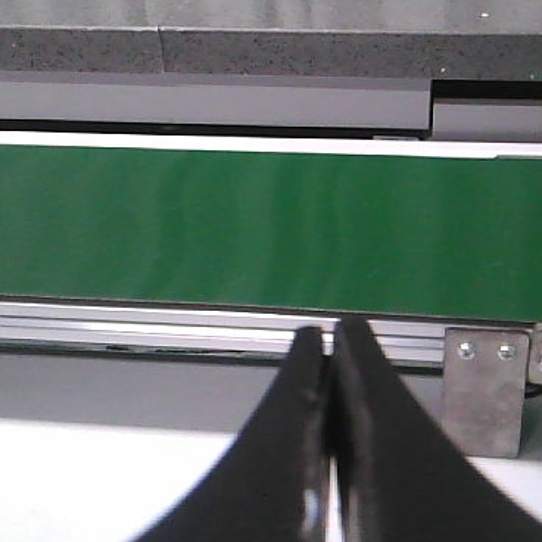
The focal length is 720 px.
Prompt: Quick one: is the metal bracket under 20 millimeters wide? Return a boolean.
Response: false

